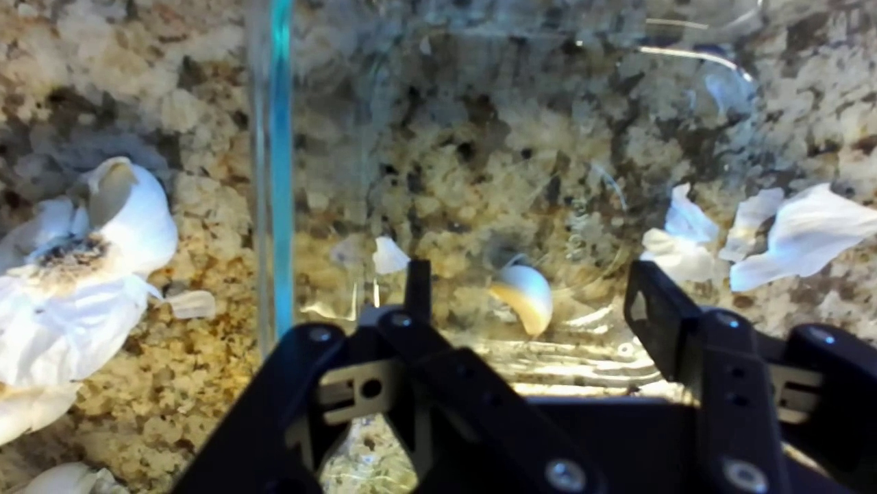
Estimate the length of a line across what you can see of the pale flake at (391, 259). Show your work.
Physical size ≈ 1.4 cm
Endpoints: (386, 236), (394, 273)
Apparent size = sqrt((394 - 386)^2 + (273 - 236)^2) = 38 px
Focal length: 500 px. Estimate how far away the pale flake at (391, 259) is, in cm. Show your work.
Depth = focal length * physical size / apparent size = 500 * 1.4 / 38 = 18.4 cm
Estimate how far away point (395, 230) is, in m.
0.17
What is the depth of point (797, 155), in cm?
17.1
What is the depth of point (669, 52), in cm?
15.9
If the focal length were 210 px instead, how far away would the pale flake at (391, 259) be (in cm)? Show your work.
Depth = focal length * physical size / apparent size = 210 * 1.4 / 38 = 7.7 cm
